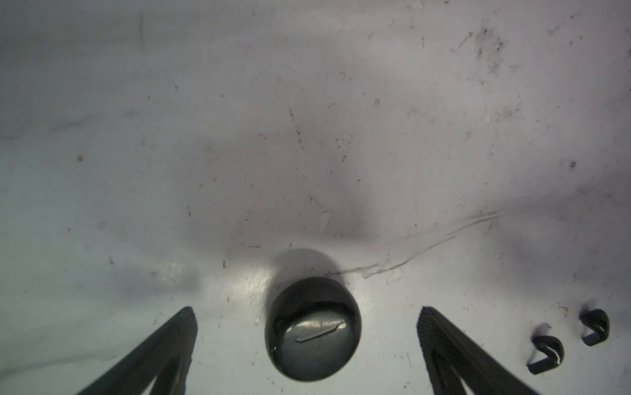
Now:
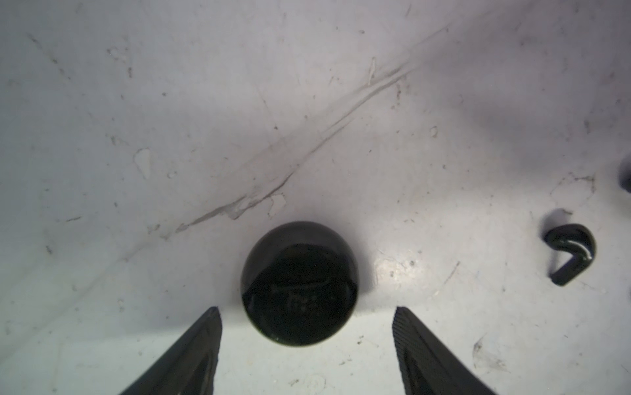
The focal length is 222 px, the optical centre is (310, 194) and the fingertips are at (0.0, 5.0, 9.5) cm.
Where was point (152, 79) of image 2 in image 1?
[355, 168]
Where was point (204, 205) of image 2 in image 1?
[350, 263]
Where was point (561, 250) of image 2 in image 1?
[541, 350]
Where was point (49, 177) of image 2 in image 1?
[253, 210]
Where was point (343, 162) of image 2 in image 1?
[444, 259]
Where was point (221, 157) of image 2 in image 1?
[375, 233]
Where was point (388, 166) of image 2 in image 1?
[468, 270]
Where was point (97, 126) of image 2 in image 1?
[304, 186]
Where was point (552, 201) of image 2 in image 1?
[543, 317]
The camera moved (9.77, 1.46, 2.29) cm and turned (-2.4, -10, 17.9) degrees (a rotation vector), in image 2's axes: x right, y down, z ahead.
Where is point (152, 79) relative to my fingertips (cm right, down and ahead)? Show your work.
Same point in image 1: (355, 168)
Lens distortion: small
Corrected for the turn = (355, 168) rotated by (2.4, 10, -17.9) degrees = (385, 138)
Shift in x = 385 - 152 = 233 px
Pixels from centre = 385 - 310 = 75 px
Depth = (focal length · move right - pixels from centre · move ahead) / shift = (222 · 9.77 - 75 · 2.29) / 233 = (2168.94 - 171.75) / 233 = 1997.19 / 233 = 8.6 cm
Right of the camera ≈ -6.1 cm
Down from the camera ≈ -4.2 cm
Offset = (right, down, depth) - fingertips = (-6.1, -4.2, 8.6) - (0.0, 5.0, 9.5) = (-6.1, -9.2, -0.9) cm
Between the fingers? no
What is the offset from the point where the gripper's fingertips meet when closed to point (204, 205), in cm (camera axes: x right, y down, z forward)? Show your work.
Same point in image 1: (350, 263)
Lens distortion: small
Corrected for the turn = (350, 263) rotated by (2.4, 10, -17.9) degrees = (410, 234)
Shift in x = 410 - 204 = 206 px
Pixels from centre = 410 - 310 = 100 px
Depth = (focal length · move right - pixels from centre · move ahead) / shift = (222 · 9.77 - 100 · 2.29) / 206 = (2168.94 - 229) / 206 = 1939.94 / 206 = 9.4 cm
Right of the camera = (x - centre x) · depth / focal length = (204 - 310) · 9.4 / 222 = -4.5 cm
Down from the camera = (y - centre y) · depth / focal length = (205 - 194) · 9.4 / 222 = 0.5 cm
Offset = (right, down, depth) - fingertips = (-4.5, 0.5, 9.4) - (0.0, 5.0, 9.5) = (-4.5, -4.5, -0.1) cm
Between the fingers? no
